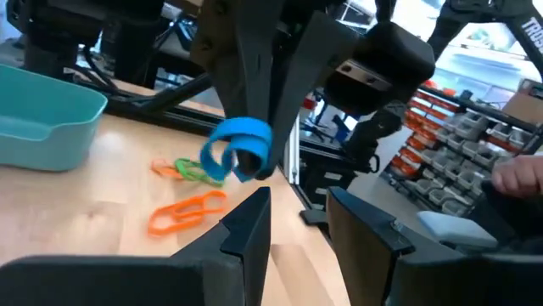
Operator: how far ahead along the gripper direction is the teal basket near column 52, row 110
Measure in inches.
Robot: 8.1 in.
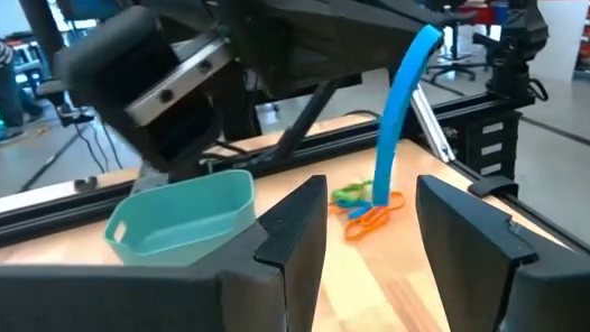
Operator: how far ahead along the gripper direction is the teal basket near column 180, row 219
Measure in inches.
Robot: 11.4 in.
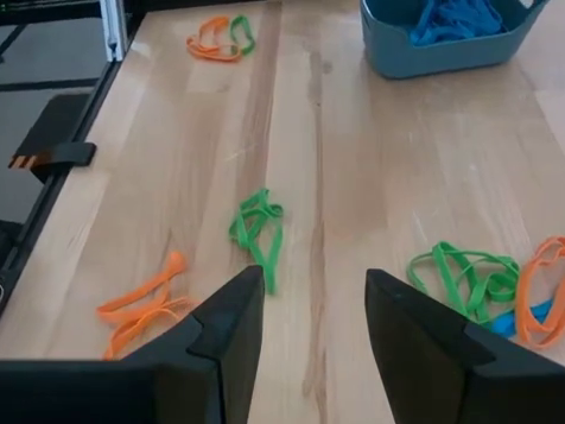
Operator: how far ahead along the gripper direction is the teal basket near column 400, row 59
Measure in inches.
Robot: 10.9 in.
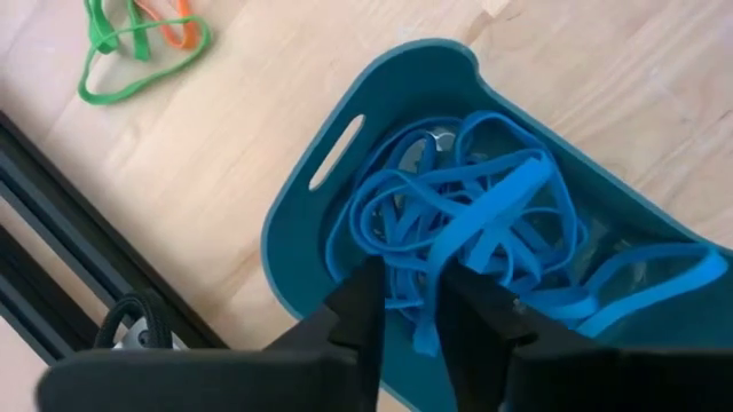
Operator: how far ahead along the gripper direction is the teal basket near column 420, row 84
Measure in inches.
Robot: 1.7 in.
